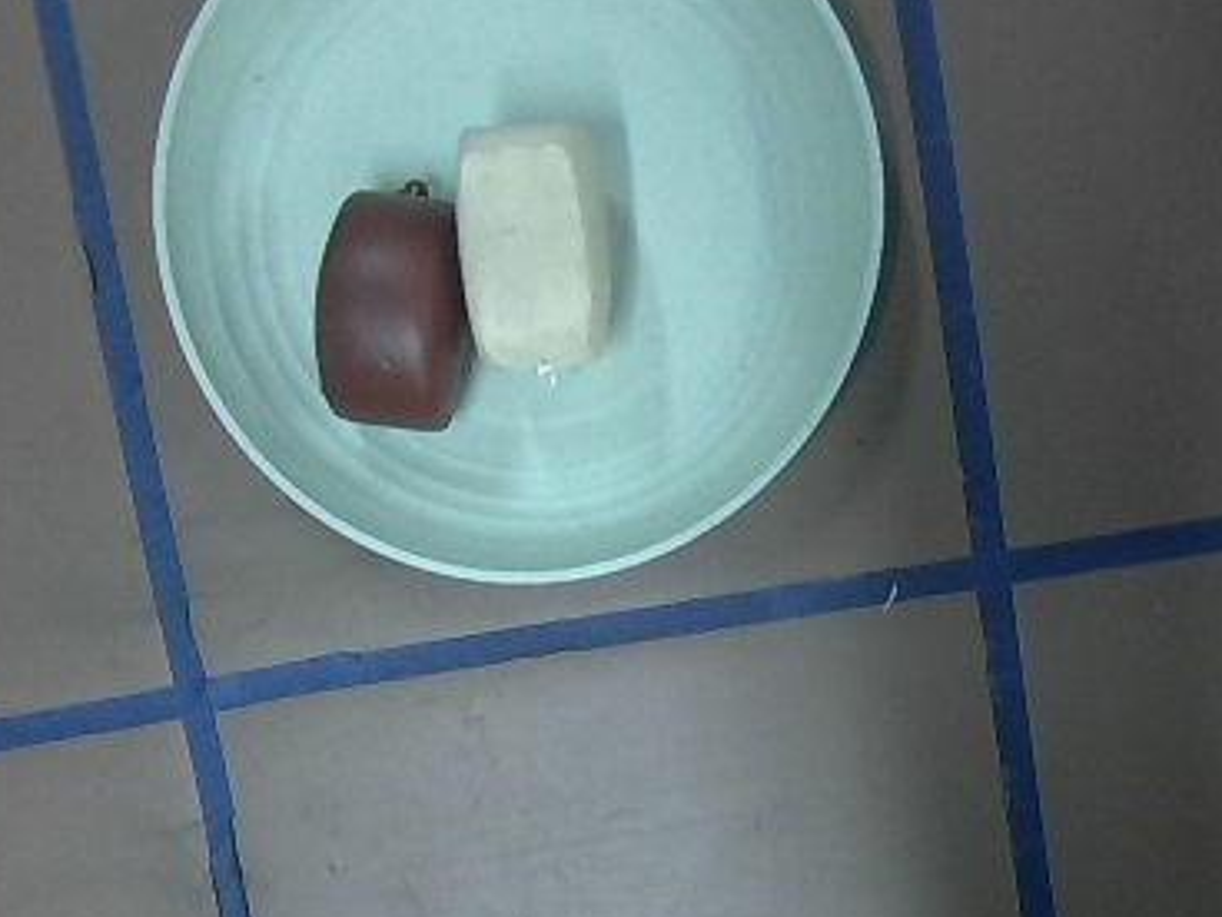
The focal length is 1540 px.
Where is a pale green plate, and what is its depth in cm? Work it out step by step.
Location: (406, 8)
Edge pixels: (157, 227), (881, 227)
Apparent size = 881 - 157 = 724 px
Physical size ≈ 19.8 cm
Depth = focal length * physical size / apparent size = 1540 * 19.8 / 724 = 42.1 cm
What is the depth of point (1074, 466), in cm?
44.2
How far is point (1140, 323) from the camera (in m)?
0.436
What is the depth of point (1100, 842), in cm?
45.6
